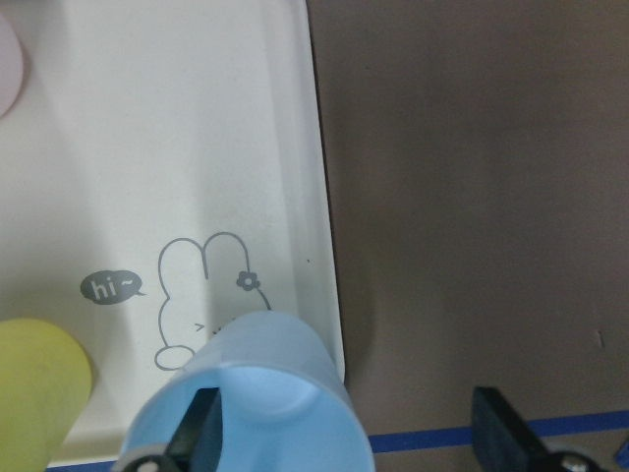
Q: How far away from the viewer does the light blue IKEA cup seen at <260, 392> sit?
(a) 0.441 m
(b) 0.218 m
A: b
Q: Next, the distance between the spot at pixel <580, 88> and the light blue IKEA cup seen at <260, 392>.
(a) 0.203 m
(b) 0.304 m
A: a
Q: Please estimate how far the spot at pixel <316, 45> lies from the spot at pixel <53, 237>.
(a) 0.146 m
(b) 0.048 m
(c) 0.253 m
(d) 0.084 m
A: a
